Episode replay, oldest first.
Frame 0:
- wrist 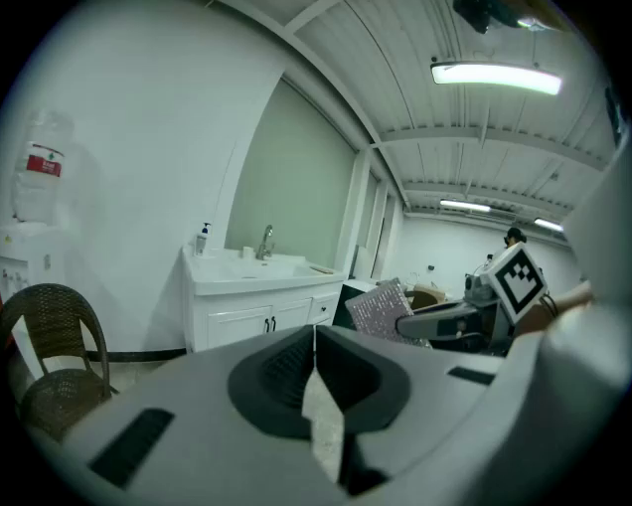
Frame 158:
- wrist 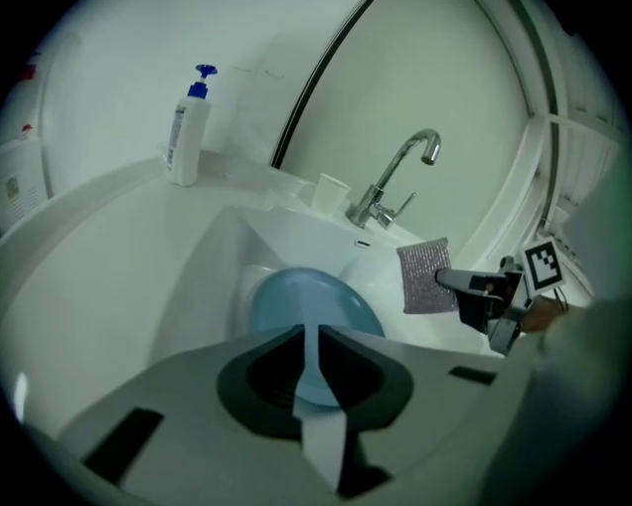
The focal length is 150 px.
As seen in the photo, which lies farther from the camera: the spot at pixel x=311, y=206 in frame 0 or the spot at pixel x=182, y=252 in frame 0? The spot at pixel x=311, y=206 in frame 0.
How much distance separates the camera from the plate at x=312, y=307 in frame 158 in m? 0.27 metres.
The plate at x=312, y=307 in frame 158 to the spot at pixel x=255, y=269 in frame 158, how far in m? 0.13 metres.
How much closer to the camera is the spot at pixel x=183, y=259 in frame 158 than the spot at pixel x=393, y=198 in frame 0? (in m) 3.42 metres.
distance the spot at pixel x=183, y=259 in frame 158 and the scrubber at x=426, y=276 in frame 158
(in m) 0.32 metres.
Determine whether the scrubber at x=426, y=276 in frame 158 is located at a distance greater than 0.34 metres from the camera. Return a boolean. False
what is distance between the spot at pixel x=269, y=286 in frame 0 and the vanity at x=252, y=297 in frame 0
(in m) 0.09 metres.
